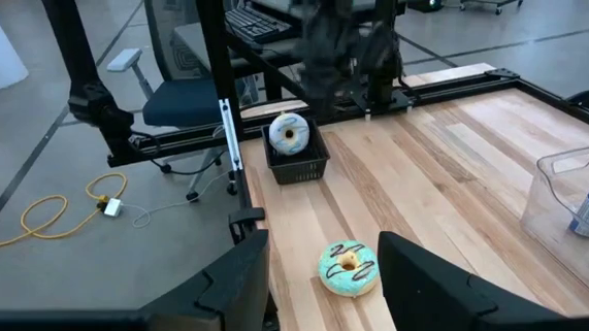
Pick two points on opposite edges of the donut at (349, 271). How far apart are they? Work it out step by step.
True size ~ 7.8 cm
Edge pixels: (348, 240), (348, 296)
Size in the image = 296 - 240 = 56 px
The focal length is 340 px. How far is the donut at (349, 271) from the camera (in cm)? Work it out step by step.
Depth = focal length * true size / size in the image = 340 * 7.8 / 56 = 47.4 cm
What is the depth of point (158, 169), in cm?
236.7
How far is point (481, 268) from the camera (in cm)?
45.7
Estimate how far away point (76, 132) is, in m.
2.914
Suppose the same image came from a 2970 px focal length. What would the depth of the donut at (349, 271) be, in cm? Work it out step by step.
Depth = focal length * true size / size in the image = 2970 * 7.8 / 56 = 413.7 cm
